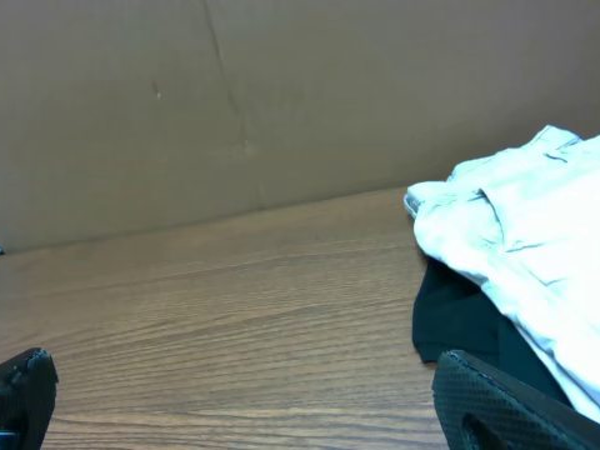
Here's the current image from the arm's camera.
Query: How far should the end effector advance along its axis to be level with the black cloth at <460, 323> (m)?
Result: 0.186
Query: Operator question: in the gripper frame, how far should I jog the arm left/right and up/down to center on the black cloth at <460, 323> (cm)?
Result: 16.9 right; 13.2 down
